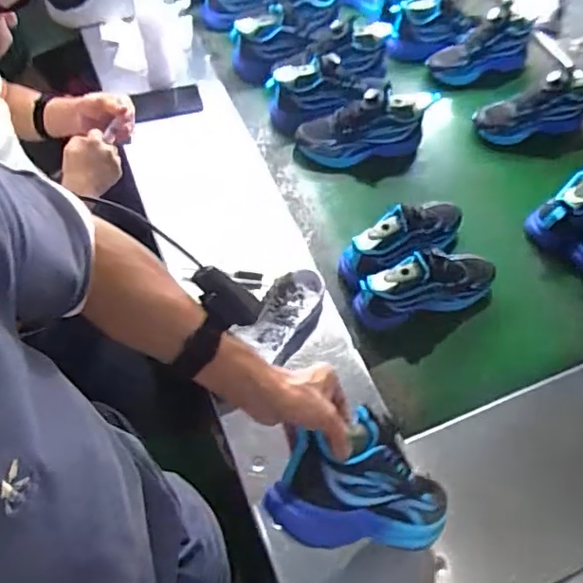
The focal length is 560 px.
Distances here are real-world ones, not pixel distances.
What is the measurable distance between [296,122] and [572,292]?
62.4 centimetres

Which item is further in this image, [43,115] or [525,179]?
[525,179]

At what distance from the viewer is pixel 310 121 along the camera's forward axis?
3.653 ft

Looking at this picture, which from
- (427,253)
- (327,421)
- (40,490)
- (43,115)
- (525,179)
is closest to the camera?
(40,490)

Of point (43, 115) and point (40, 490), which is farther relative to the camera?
point (43, 115)

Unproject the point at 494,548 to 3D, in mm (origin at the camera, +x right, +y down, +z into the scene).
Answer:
(282, 357, 779)

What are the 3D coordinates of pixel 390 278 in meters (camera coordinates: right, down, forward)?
(0.154, -0.021, 0.870)

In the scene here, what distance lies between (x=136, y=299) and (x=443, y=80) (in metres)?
1.042

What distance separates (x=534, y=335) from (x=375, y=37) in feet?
2.262

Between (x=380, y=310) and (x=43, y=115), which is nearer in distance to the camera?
(x=380, y=310)

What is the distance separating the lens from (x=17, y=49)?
6.053 ft

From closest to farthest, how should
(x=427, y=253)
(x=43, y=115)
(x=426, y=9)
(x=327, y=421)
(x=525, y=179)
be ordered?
(x=327, y=421) < (x=427, y=253) < (x=43, y=115) < (x=525, y=179) < (x=426, y=9)

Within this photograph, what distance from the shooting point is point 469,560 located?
774mm

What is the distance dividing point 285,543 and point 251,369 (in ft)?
1.172

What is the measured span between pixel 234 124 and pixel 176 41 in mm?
260

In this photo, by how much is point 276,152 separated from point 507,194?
0.471m

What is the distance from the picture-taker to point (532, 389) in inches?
34.32

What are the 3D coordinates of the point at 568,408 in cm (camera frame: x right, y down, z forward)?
(41.7, 17.5, 83.9)

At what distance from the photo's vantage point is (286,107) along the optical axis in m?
1.126

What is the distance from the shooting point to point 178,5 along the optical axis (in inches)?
51.09

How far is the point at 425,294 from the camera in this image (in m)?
0.890

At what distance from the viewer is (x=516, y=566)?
0.758 m

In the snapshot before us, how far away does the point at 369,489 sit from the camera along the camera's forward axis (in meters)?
0.599
